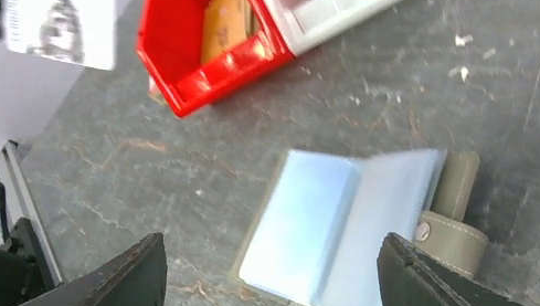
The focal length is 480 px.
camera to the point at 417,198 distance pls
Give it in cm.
23.8
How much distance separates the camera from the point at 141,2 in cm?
64.5
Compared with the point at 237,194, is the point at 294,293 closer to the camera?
yes
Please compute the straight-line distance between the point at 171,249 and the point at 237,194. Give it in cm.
7.6
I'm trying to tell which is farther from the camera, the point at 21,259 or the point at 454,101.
point at 21,259
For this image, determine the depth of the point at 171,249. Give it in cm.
38.8
